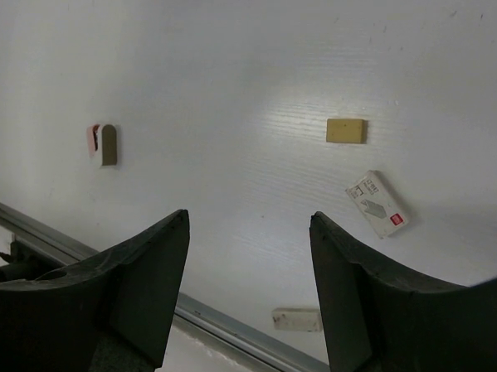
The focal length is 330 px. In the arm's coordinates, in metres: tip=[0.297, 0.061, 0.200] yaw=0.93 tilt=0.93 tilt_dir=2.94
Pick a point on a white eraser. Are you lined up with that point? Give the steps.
White eraser: at (374, 201)
Where the gripper would land, going straight down: (350, 188)
Gap right in the picture ≈ 0.021 m
Gap up in the picture ≈ -0.012 m
Picture right, in the arm's axes = (cos(yaw), sin(yaw)) = (cos(0.93), sin(0.93)) = (0.598, 0.802)
Picture up, in the arm's axes = (-sin(yaw), cos(yaw)) = (-0.802, 0.598)
Move = gap right × picture right + gap up × picture up = 0.021 × (0.598, 0.802) + (-0.012) × (-0.802, 0.598) = (0.022, 0.010) m
New position = tip + move = (0.297, 0.061) + (0.022, 0.010) = (0.319, 0.071) m
Length of the move = √(0.022² + 0.010²) = 0.024 m
Lined up (within 0.02 m)? 0.024 ≥ 0.02, so no
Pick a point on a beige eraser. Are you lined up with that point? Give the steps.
Beige eraser: at (343, 131)
Where the gripper would land, going straight down: (350, 188)
Gap right in the picture ≈ -0.007 m
Gap up in the picture ≈ 0.052 m
Picture right, in the arm's axes = (cos(yaw), sin(yaw)) = (cos(0.93), sin(0.93)) = (0.598, 0.802)
Picture up, in the arm's axes = (-sin(yaw), cos(yaw)) = (-0.802, 0.598)
Move = gap right × picture right + gap up × picture up = -0.007 × (0.598, 0.802) + 0.052 × (-0.802, 0.598) = (-0.046, 0.025) m
New position = tip + move = (0.297, 0.061) + (-0.046, 0.025) = (0.251, 0.086) m
Length of the move = √((-0.046)² + 0.025²) = 0.052 m
Lined up (within 0.02 m)? 0.052 ≥ 0.02, so no
